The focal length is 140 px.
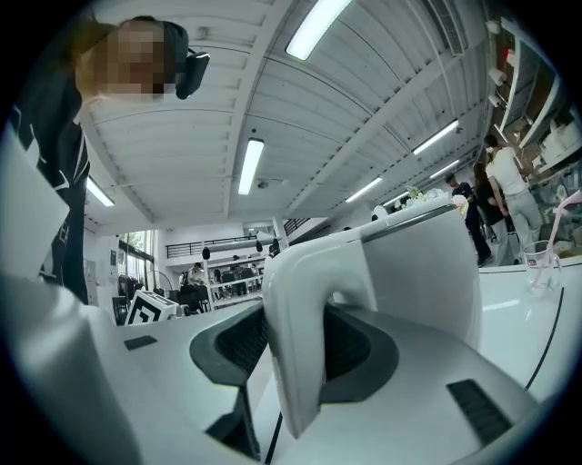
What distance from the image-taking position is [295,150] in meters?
2.206

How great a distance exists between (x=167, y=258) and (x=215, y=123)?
6879 millimetres

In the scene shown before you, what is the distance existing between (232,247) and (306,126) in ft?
9.658

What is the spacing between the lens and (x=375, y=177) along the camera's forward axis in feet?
11.928

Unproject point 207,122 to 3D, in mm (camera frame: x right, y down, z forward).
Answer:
(-1087, -1427, 1294)

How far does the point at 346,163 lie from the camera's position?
2838mm

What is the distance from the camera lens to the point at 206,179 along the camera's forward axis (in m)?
2.272

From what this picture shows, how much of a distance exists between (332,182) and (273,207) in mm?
1897

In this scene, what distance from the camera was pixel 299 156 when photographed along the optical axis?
7.827ft

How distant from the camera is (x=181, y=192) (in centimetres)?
233.7

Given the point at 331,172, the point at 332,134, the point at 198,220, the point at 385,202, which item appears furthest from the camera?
the point at 385,202

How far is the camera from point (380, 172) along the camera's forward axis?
3377mm

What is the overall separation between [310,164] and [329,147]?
53.7 cm

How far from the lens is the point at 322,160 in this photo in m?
2.600

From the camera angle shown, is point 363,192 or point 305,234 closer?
point 363,192

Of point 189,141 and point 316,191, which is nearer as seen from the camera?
point 189,141

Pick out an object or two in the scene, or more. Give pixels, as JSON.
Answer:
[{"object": "handle", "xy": [300, 364]}]

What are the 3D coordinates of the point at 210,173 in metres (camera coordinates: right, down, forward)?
(-1.496, -1.104, 2.155)
